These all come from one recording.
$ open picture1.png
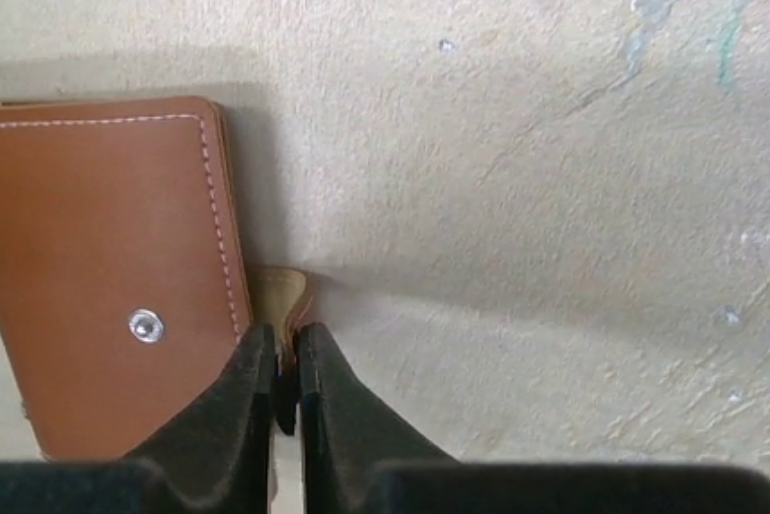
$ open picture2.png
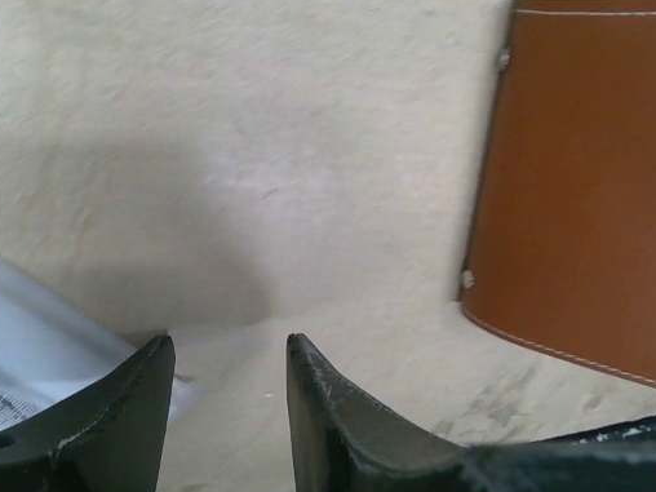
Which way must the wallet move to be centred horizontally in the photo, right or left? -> left
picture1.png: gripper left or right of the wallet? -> right
